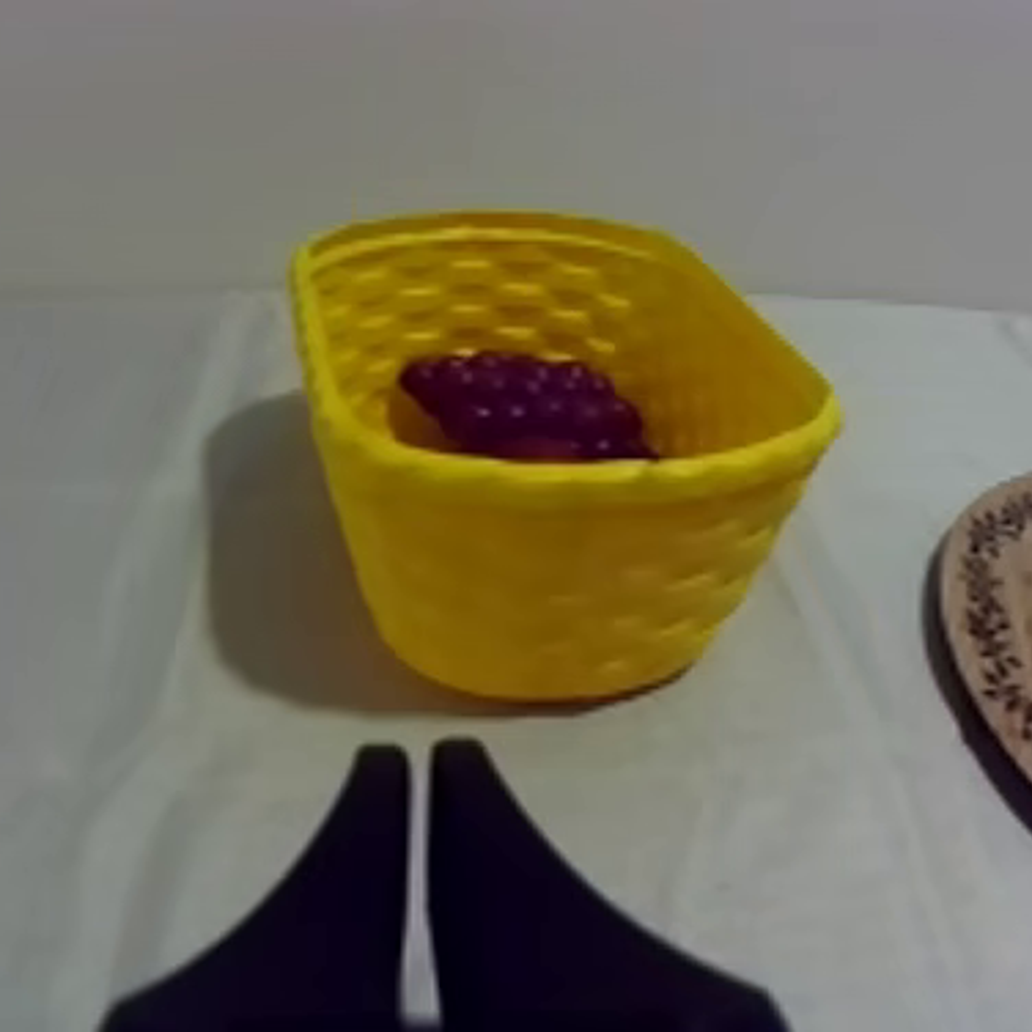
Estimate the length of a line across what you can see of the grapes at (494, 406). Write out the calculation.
Physical size ≈ 10.8 cm
Edge pixels: (415, 406), (638, 406)
Size in pixels = 638 - 415 = 223 px
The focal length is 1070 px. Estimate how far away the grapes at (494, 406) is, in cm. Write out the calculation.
Depth = focal length · physical size / size in pixels = 1070 · 10.8 / 223 = 51.8 cm
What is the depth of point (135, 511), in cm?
50.8
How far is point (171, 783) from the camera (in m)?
0.368
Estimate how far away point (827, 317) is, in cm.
68.2
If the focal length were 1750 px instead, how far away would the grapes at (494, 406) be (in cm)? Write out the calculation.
Depth = focal length · physical size / size in pixels = 1750 · 10.8 / 223 = 84.8 cm
